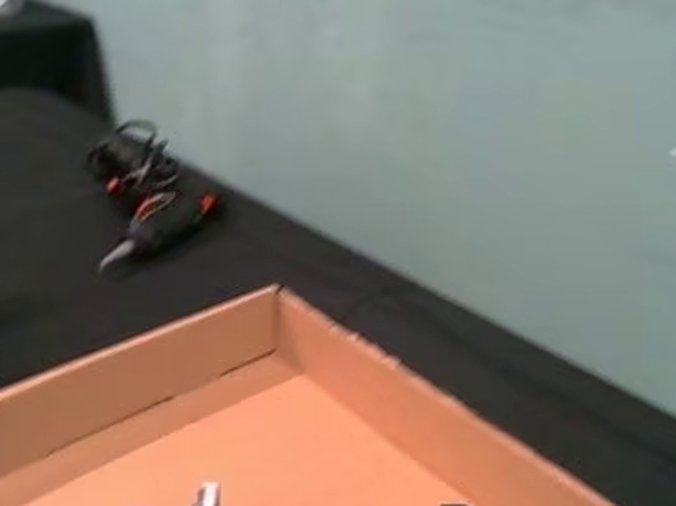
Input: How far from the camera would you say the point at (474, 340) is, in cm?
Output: about 42.4 cm
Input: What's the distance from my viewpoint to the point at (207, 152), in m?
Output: about 1.131 m
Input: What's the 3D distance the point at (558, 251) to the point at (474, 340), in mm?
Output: about 334 mm
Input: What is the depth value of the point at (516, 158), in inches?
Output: about 28.8 in
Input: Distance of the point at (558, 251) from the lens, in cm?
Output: about 72.6 cm
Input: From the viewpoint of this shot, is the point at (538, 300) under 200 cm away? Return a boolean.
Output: true
